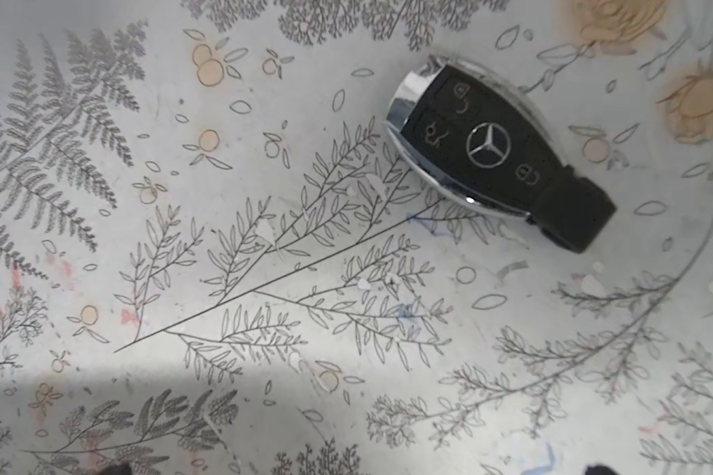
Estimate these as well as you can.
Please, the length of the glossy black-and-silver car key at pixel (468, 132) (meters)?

Around 0.076 meters.

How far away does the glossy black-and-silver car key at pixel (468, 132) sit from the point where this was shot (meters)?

Around 0.141 meters.

